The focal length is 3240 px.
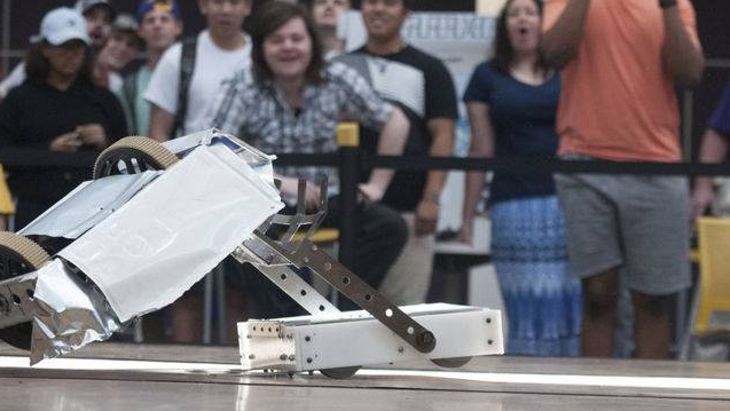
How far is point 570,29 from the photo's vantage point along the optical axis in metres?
7.26

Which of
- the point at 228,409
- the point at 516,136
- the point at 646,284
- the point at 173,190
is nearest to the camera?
the point at 228,409

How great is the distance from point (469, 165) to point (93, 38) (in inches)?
185

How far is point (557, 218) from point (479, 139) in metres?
0.97

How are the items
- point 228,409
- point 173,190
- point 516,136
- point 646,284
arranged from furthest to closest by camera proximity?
1. point 516,136
2. point 646,284
3. point 173,190
4. point 228,409

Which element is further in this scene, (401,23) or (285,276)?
(401,23)

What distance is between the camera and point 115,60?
12014 mm

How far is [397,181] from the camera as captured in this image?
8.54 meters

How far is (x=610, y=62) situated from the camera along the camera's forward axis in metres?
7.34

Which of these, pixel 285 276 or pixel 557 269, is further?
pixel 557 269

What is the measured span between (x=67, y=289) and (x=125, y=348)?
5.16 feet

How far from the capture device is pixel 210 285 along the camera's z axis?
31.0ft

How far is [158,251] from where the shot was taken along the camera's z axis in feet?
10.8

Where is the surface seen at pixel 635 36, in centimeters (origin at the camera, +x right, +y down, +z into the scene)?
(61, -39, 739)

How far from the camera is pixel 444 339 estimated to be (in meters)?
3.92

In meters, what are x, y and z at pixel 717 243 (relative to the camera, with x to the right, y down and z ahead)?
(1.02, 0.11, 9.40)

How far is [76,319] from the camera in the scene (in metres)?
3.20

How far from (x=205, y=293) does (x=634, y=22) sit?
78.2 inches

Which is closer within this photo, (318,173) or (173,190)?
(173,190)

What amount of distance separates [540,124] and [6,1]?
7096mm

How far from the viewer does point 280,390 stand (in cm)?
328

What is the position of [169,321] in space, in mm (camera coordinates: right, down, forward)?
(-702, 415, 11594)

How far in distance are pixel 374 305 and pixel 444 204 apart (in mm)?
6504
